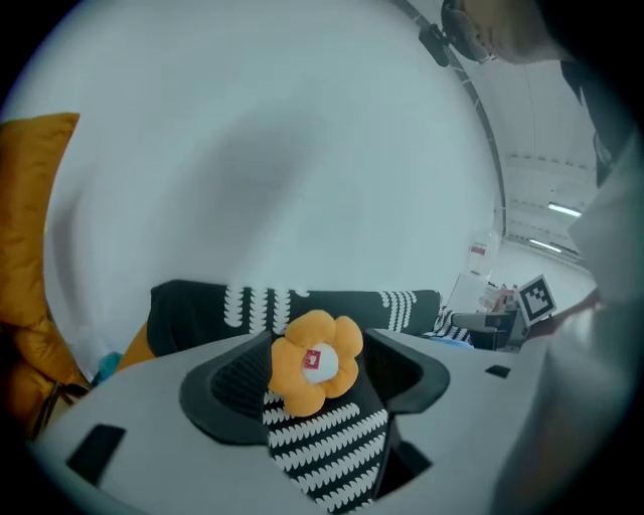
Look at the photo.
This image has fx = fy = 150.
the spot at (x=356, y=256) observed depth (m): 0.54
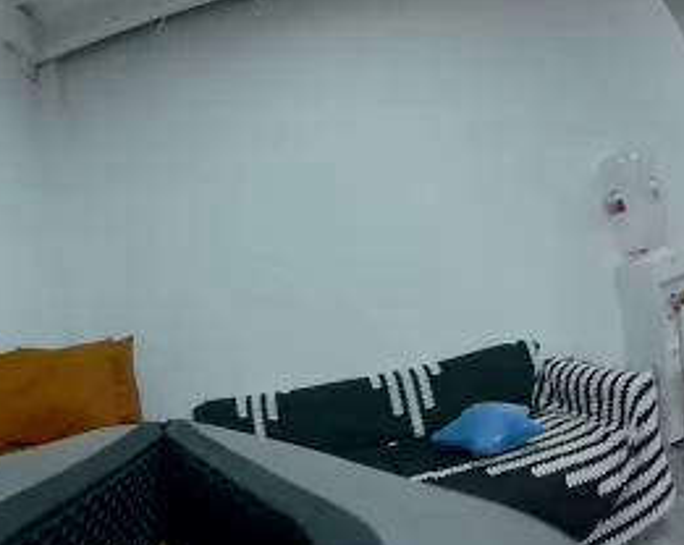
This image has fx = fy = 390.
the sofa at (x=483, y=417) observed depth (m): 1.36
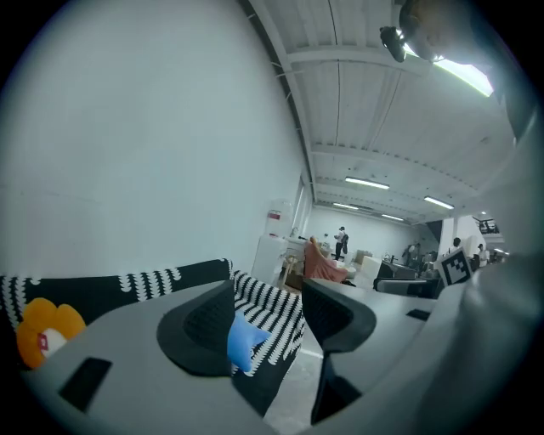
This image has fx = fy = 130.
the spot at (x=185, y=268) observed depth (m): 0.61
